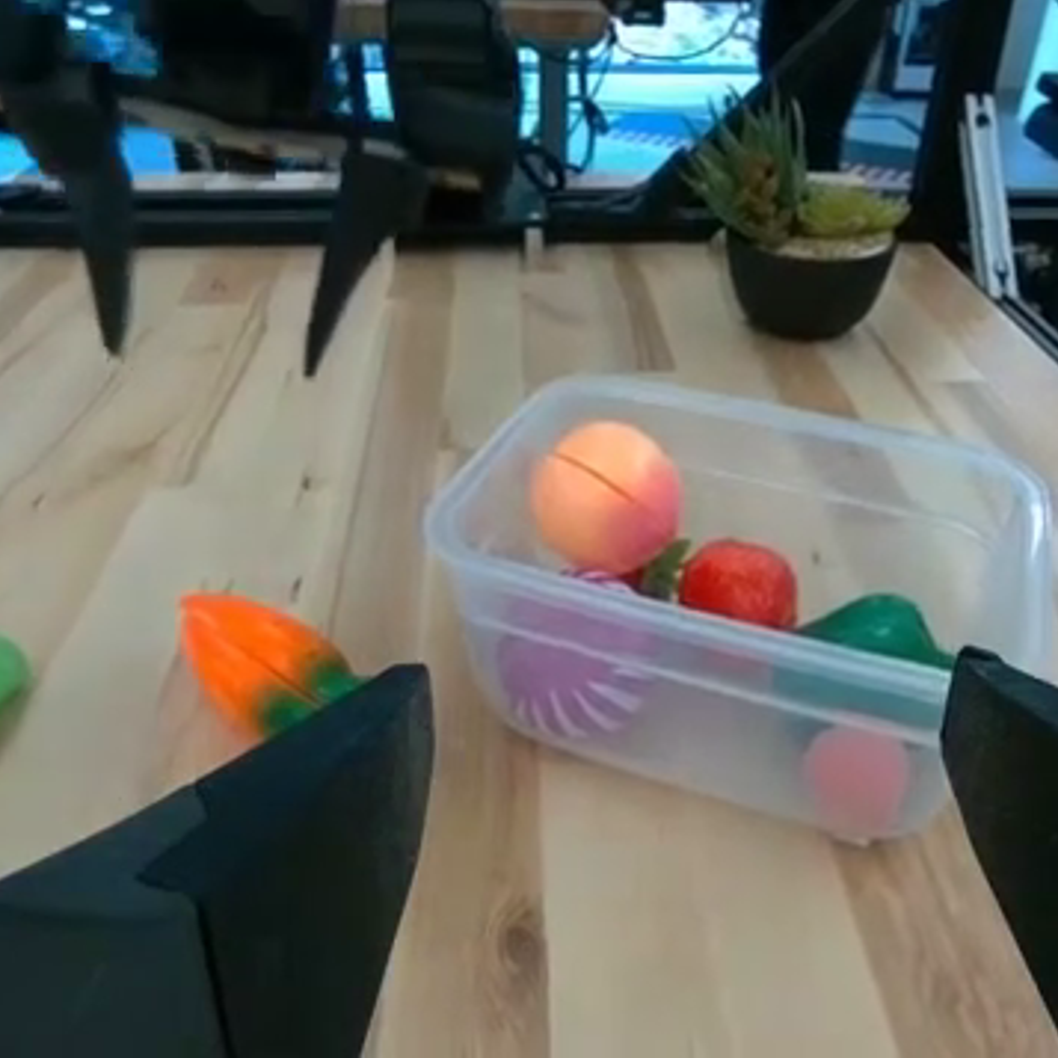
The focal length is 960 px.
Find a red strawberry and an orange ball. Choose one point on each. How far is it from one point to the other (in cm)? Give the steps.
Red strawberry: pixel (739, 588), depth ≈ 32.6 cm
Orange ball: pixel (606, 496), depth ≈ 31.2 cm
Difference across the image ≈ 5.5 cm
Depth difference = 32.6 - 31.2 = 1.4 cm
Total distance = √(difference across the image² + depth difference²) = √(5.5² + 1.4²) = 5.7 cm
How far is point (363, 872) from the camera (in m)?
0.083
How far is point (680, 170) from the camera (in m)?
0.712
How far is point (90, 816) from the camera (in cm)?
29.2
